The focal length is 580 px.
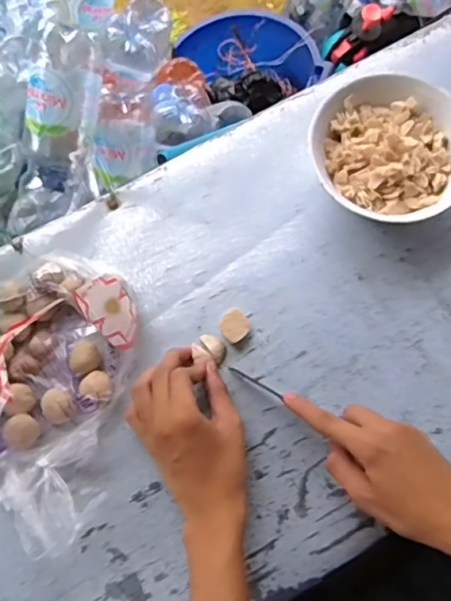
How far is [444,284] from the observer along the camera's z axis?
1.811ft

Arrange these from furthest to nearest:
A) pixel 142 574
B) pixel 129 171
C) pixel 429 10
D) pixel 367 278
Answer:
pixel 429 10 → pixel 129 171 → pixel 367 278 → pixel 142 574

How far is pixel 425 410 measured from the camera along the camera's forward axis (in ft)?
1.71

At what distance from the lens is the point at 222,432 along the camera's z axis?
19.22 inches

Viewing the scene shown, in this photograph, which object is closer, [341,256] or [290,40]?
[341,256]

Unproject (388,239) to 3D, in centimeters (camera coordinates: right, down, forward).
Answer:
(16.2, -6.0, 57.0)

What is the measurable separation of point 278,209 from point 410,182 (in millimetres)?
130

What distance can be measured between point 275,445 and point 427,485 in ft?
0.47

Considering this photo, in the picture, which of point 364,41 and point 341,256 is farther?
point 364,41

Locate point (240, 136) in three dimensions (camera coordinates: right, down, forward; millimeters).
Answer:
(16, -169, 607)

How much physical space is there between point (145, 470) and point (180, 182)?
0.28 m

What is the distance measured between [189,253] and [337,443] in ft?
0.76

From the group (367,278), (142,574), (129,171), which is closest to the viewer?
(142,574)

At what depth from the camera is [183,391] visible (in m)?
0.48

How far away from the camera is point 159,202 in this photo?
0.59 metres

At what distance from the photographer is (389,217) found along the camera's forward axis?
52.8 centimetres

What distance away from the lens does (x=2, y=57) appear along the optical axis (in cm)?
60.2

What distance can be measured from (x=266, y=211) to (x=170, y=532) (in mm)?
313

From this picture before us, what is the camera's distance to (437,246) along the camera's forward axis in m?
0.56

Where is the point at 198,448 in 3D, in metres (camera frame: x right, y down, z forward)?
(-0.021, 0.119, 0.468)

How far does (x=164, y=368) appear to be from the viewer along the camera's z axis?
0.51m

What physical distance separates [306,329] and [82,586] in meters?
0.30

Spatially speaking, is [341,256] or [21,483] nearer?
[21,483]
